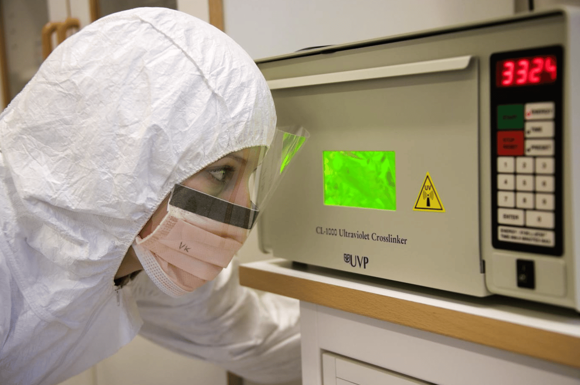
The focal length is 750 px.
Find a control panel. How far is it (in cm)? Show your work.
Pixel: (526, 152)
Endpoints: (526, 51), (528, 286)
Apparent span = √((528 − 526)² + (286 − 51)²) = 235 px
Physical span ≈ 20.3 cm
Distance from the camera = focal length × physical span ÷ apparent span = 750 × 20.3 ÷ 235 = 64.8 cm
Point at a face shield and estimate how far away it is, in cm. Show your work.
Pixel: (239, 181)
Endpoints: (187, 211), (308, 135)
Apparent span = √((308 − 187)² + (211 − 135)²) = 143 px
Physical span ≈ 15.1 cm
Distance from the camera = focal length × physical span ÷ apparent span = 750 × 15.1 ÷ 143 = 79.2 cm
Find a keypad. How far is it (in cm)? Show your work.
Pixel: (526, 173)
Endpoints: (526, 103), (526, 243)
Apparent span = 243 − 103 = 140 px
Physical span ≈ 12.1 cm
Distance from the camera = focal length × physical span ÷ apparent span = 750 × 12.1 ÷ 140 = 64.8 cm
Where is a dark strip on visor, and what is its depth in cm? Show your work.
Pixel: (212, 207)
Endpoints: (171, 193), (254, 220)
Apparent span = √((254 − 171)² + (220 − 193)²) = 87 px
Physical span ≈ 8.9 cm
Distance from the camera = focal length × physical span ÷ apparent span = 750 × 8.9 ÷ 87 = 76.7 cm
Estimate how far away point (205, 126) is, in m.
0.75
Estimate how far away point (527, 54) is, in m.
0.64
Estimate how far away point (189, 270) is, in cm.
80.6
